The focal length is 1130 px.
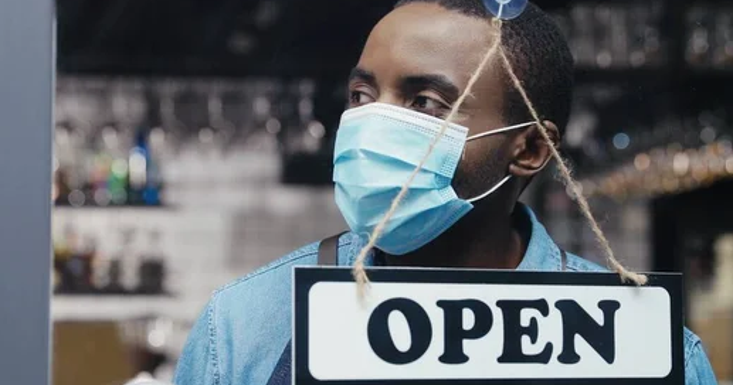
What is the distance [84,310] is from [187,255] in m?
1.15

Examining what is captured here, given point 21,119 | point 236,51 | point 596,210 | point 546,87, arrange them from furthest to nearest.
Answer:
point 236,51, point 596,210, point 546,87, point 21,119

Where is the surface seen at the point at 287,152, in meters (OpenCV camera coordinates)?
(-0.34, -0.17, 4.87)

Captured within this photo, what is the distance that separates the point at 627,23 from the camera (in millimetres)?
1881

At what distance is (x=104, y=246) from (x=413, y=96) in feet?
14.0

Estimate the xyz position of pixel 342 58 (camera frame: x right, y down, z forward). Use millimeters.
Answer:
(-41, -226, 1908)

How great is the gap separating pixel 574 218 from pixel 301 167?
2939 mm

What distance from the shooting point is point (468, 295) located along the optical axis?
3.63 feet

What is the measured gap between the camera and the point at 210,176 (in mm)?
5778

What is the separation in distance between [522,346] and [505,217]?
24cm

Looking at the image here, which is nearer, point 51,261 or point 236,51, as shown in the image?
point 51,261

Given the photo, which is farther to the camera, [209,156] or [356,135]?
[209,156]

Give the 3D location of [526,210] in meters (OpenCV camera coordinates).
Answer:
(0.20, 0.02, 1.40)

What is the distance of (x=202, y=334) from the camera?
1.37 meters

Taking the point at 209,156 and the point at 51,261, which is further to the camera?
the point at 209,156

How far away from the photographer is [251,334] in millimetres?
1331

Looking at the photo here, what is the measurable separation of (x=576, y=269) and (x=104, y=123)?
373cm

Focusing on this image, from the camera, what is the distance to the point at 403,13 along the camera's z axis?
129cm

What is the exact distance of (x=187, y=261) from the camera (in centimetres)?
563

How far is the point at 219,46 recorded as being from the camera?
438cm

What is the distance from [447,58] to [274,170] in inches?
179

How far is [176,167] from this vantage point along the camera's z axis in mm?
5542

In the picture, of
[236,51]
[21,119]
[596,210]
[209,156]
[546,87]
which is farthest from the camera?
[209,156]
